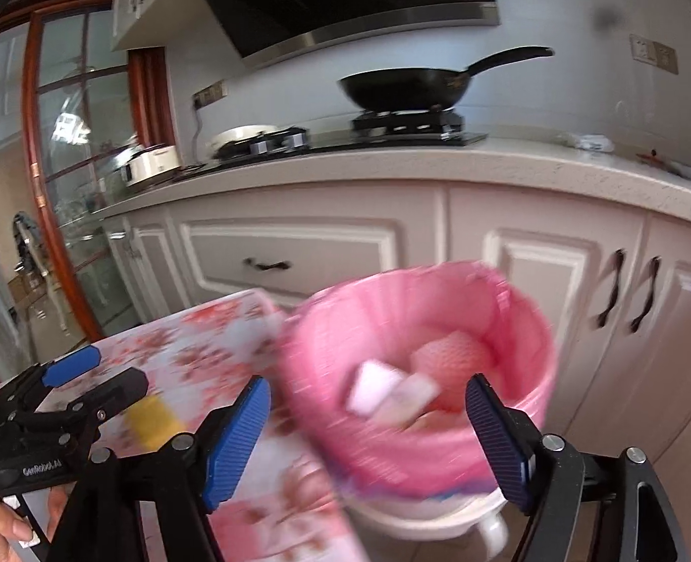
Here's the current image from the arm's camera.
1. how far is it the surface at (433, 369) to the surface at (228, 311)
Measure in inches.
12.7
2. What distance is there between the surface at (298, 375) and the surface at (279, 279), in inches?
17.6
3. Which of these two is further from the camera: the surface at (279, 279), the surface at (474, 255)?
surface at (279, 279)
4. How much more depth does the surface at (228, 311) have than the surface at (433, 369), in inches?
6.1
